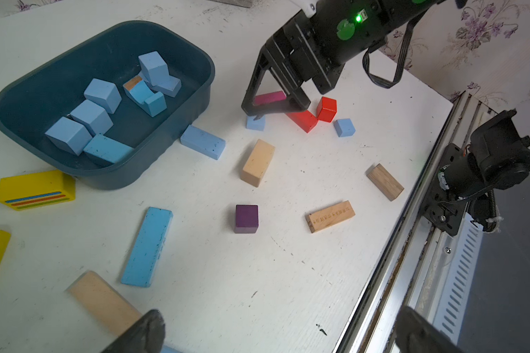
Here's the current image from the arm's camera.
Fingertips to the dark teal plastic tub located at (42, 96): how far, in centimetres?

Roughly 39.7 centimetres

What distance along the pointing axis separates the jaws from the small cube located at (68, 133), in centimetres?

Roughly 23.0 centimetres

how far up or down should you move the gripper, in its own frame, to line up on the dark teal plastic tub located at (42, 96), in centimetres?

Up 4.9 centimetres

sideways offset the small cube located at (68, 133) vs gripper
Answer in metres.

Left 0.269 metres

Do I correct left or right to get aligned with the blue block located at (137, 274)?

Left

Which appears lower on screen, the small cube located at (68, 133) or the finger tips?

The finger tips

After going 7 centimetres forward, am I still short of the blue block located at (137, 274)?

Yes

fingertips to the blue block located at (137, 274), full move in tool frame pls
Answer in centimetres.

Left 16.3 centimetres, down 11.6 centimetres, forward 13.3 centimetres

